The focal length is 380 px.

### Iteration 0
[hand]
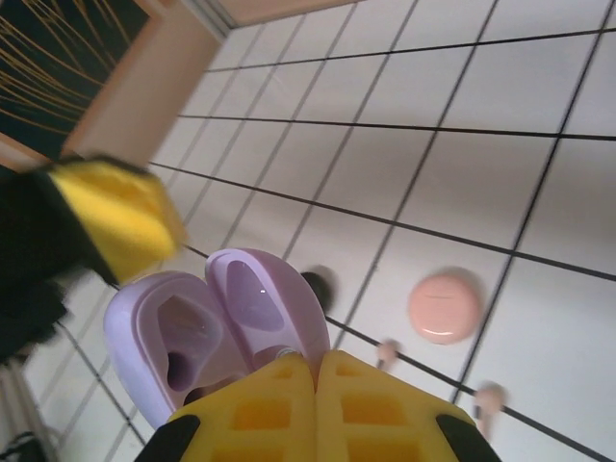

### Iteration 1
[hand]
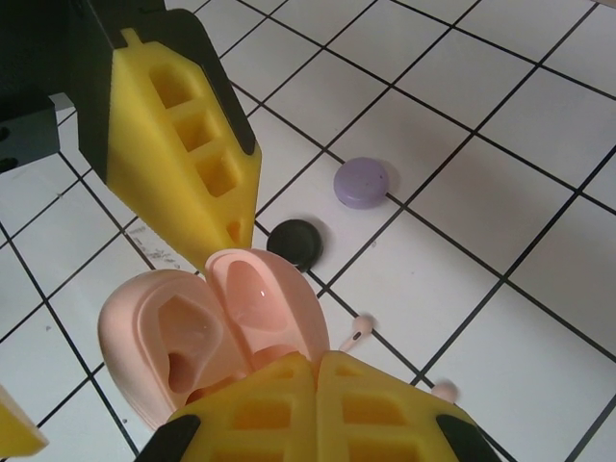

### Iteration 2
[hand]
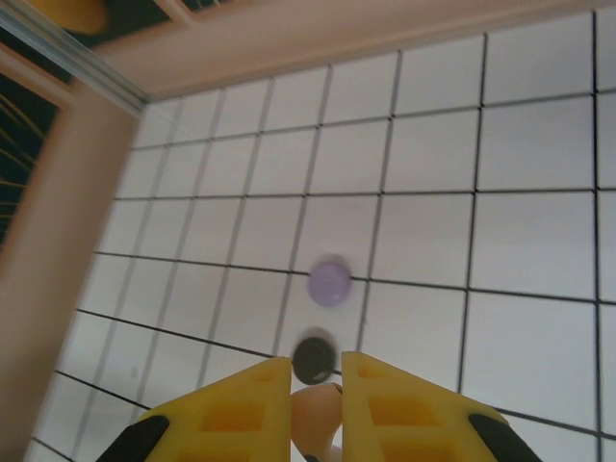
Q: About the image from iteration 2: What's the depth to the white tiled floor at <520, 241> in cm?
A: 35.0
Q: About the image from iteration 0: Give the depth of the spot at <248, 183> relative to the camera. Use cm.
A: 48.2
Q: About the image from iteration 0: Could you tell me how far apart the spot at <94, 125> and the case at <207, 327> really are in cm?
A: 69.7
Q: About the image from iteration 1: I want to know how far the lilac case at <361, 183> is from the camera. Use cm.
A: 33.3
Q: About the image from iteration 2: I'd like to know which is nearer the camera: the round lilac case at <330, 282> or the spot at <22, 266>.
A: round lilac case at <330, 282>
